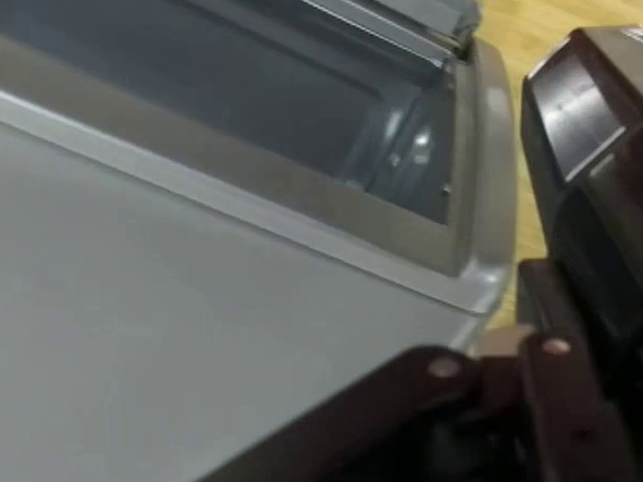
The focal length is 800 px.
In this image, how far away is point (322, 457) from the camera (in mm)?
101

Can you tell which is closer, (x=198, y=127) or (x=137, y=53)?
(x=198, y=127)

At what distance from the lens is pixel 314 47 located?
44.5cm

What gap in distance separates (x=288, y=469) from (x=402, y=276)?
0.18 metres

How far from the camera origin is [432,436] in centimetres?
11.6

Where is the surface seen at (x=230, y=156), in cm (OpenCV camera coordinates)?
(-2.9, -2.8, 26.8)

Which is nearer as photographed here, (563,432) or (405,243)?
(563,432)

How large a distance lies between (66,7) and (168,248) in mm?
238

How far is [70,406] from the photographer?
0.32 metres

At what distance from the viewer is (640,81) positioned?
16.5 centimetres

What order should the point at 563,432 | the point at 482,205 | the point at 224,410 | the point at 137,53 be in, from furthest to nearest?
the point at 137,53 > the point at 224,410 > the point at 482,205 > the point at 563,432

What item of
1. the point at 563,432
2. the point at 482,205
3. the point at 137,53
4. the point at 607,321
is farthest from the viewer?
the point at 137,53

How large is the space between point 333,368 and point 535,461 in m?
0.21

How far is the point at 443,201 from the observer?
0.30 m

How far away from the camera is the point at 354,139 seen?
0.47 m

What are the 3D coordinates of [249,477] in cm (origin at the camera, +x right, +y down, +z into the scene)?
(-0.8, 2.8, 9.9)

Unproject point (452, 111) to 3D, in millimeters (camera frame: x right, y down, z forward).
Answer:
(58, -58, 350)

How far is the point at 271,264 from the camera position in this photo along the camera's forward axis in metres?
0.28

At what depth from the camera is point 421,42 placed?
40.1 cm

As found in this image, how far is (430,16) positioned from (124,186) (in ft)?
0.67

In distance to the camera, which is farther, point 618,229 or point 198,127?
point 198,127

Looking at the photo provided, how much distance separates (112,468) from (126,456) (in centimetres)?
1.0
